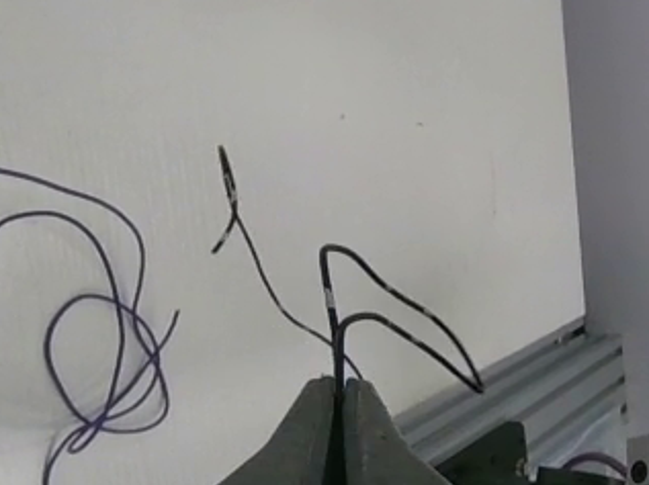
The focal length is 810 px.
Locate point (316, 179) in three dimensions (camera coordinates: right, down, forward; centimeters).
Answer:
(-0.8, -3.5, 45.9)

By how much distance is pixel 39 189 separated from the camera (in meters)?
0.336

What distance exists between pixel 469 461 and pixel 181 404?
0.259 m

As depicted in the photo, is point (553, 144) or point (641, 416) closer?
point (553, 144)

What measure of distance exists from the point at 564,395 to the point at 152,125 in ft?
1.508

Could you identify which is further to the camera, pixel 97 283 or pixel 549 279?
pixel 549 279

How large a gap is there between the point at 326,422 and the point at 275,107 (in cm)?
33.8

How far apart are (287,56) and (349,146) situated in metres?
0.067

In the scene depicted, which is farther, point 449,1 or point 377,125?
point 449,1

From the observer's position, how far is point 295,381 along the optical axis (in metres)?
0.443

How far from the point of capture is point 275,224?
1.427 ft

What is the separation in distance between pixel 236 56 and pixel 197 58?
0.025 meters

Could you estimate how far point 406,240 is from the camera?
52.1 cm

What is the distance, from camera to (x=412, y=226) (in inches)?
20.74

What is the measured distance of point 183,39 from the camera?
39.4 cm

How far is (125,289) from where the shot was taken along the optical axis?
1.197 feet

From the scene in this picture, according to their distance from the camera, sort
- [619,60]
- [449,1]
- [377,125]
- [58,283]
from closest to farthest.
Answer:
[58,283]
[377,125]
[449,1]
[619,60]

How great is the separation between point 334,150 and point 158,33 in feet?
0.425

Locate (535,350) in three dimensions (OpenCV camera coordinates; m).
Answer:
(0.176, 0.093, 0.669)

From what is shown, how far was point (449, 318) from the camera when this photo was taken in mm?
558

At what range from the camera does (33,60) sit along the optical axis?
0.337m

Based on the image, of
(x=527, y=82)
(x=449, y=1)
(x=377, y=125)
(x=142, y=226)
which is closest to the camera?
(x=142, y=226)

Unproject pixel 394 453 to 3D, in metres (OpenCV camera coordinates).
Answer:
(0.008, 0.028, 0.101)
